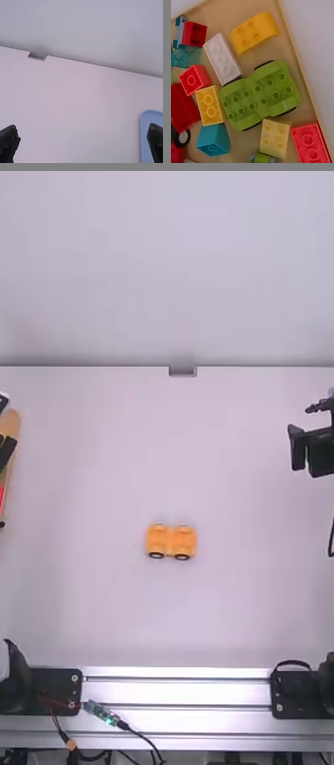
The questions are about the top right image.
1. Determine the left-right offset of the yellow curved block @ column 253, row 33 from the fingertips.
Best guess: 1.0 centimeters left.
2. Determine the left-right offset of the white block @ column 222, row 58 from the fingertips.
Best guess: 5.1 centimeters left.
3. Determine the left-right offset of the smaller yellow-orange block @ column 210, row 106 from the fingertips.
Best guess: 6.7 centimeters left.
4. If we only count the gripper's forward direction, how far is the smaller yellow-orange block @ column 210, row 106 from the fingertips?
That'd be 12.0 centimeters.
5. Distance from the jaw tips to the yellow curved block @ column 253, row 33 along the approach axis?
Estimated 14.4 centimeters.
